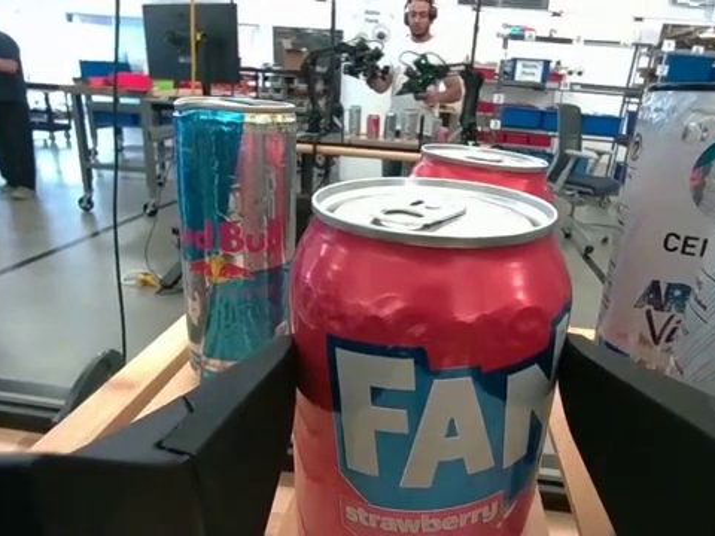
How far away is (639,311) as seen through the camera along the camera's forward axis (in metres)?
0.191

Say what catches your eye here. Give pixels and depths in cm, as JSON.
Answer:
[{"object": "red can", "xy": [428, 358], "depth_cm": 8.7}]

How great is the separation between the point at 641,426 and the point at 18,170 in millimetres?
4950

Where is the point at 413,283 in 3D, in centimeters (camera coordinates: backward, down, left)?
(-8.6, 0.3, -1.0)

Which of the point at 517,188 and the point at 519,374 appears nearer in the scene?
the point at 519,374

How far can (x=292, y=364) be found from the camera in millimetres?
97

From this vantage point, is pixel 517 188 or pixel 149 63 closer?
pixel 517 188

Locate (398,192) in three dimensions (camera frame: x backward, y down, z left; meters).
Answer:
(-0.112, -0.017, -0.010)

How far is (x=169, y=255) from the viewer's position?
10.613ft

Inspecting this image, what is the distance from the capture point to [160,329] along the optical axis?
2346 mm

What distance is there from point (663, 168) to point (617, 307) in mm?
62

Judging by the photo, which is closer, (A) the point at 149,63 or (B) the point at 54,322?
(B) the point at 54,322

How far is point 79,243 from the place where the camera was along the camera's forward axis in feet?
11.251

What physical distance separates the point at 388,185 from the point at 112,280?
10.197 ft

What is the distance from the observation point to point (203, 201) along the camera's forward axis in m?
0.205

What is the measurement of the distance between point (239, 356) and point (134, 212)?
4156 millimetres

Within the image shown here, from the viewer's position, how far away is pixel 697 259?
171mm

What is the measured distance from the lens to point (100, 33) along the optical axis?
14.487ft
